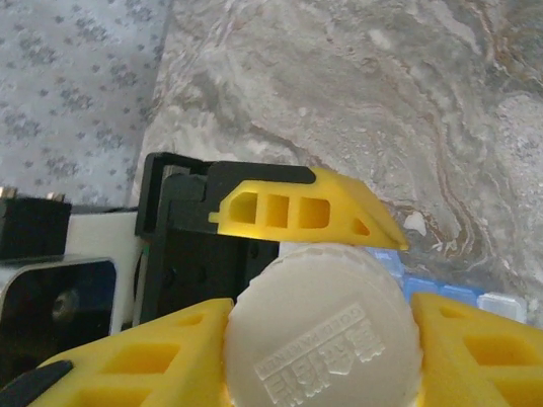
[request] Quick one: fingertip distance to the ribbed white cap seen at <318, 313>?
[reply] About 1.4cm
